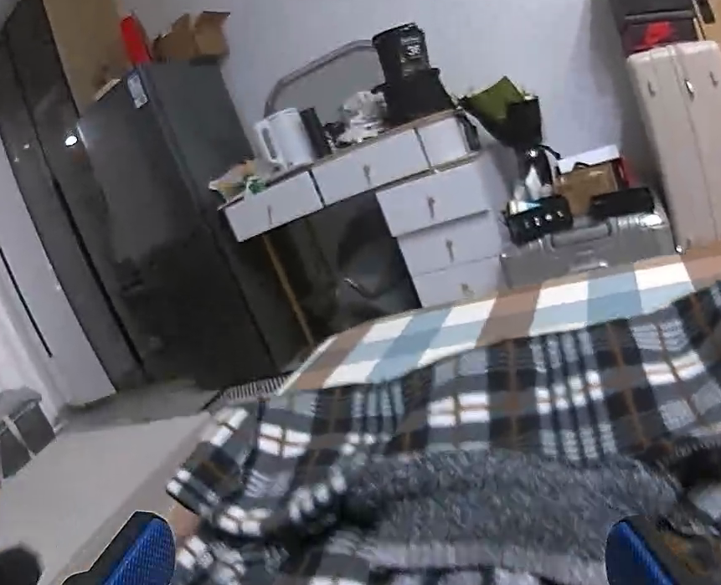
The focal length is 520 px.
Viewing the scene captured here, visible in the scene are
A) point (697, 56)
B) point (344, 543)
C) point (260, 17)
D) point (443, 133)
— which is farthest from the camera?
point (260, 17)

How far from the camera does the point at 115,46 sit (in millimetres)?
2122

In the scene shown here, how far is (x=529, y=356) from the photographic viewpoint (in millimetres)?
366

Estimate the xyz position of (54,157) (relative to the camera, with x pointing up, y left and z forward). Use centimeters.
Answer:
(70.7, 149.8, 217.0)

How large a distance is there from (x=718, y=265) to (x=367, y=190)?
127.2cm

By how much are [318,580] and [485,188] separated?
1368 mm

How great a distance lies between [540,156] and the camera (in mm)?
1500

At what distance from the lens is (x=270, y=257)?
77.56 inches

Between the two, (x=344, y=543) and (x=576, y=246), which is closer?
(x=344, y=543)

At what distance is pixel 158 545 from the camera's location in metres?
0.094

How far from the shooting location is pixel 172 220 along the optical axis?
195.8 centimetres

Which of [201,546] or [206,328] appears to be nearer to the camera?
[201,546]

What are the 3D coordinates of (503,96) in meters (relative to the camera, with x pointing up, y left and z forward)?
(0.609, -0.422, 1.461)

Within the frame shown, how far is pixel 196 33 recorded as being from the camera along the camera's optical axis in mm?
1939

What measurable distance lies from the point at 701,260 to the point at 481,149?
1136 millimetres

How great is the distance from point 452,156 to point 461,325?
102.2 cm

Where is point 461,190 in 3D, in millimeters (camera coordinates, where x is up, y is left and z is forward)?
(307, -295, 1499)

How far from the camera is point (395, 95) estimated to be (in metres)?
1.525

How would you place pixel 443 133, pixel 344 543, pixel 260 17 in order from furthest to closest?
1. pixel 260 17
2. pixel 443 133
3. pixel 344 543

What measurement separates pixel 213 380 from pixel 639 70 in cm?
199.0

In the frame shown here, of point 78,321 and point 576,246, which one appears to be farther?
point 78,321

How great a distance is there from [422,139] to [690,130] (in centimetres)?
77.3

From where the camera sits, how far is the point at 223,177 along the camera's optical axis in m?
1.940
